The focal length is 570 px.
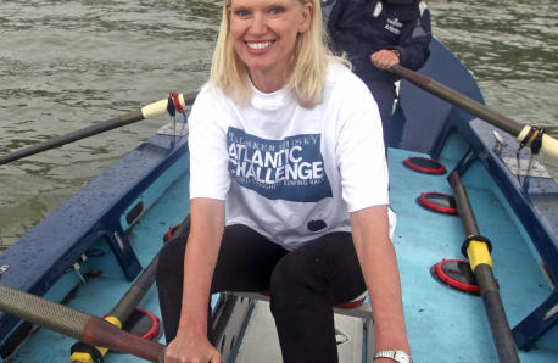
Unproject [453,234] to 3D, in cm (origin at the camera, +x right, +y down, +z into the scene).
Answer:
(107, 34, 378)

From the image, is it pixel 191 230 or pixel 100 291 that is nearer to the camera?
pixel 191 230

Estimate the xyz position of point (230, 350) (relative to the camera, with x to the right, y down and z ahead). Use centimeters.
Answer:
(-20, 67, 222)

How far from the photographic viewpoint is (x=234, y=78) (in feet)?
5.96

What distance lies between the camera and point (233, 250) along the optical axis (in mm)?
1807

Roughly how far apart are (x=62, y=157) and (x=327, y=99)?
482 centimetres

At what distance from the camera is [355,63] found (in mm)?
4337

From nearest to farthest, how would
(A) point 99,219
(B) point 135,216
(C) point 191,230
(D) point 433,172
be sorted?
1. (C) point 191,230
2. (A) point 99,219
3. (B) point 135,216
4. (D) point 433,172

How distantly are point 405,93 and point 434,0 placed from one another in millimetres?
19762

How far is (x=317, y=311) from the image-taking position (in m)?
1.57

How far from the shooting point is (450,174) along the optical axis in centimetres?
449

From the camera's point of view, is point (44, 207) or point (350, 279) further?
point (44, 207)

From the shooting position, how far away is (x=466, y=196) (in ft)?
12.9

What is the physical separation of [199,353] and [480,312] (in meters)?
1.95

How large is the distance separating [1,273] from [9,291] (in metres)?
0.64

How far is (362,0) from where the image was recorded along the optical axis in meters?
4.29

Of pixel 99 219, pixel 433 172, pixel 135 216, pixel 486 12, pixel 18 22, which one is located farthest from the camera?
pixel 486 12

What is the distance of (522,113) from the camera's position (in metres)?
8.78

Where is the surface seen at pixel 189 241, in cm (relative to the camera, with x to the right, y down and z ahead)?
(-27, 18, 167)

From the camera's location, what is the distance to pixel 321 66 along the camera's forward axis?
5.85 feet

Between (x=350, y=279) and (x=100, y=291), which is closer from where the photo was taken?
(x=350, y=279)

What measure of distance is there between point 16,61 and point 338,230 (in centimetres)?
1023

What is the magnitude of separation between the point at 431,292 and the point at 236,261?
162 cm
